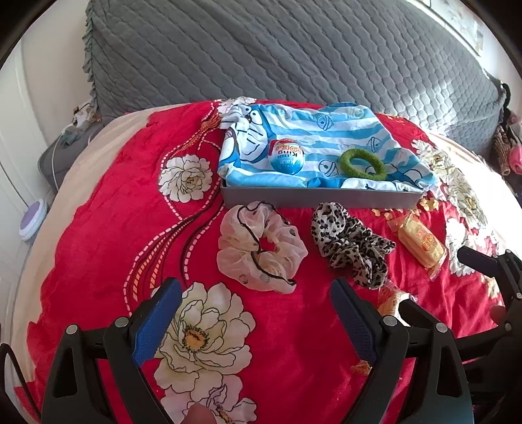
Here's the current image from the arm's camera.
Q1. Splitting the image down the middle and listing items per half, on which half's list, left or right, does the leopard scrunchie at x=351, y=243 not appear?
A1. Left.

Q2. If each object's y is its pixel distance from the top edge of the image, which is farther from zero, the blue egg toy or the leopard scrunchie at x=351, y=243?
A2. The leopard scrunchie.

Q3. Suppose the image is rotated 180 degrees. Which of the cream scrunchie at x=261, y=251 or the blue egg toy would end up nearer the top edge?
A3. The cream scrunchie.

Q4. Tracing a straight line with your finger from the cream scrunchie at x=261, y=251 toward the leopard scrunchie at x=351, y=243, do you move right or left?
A4. Right.

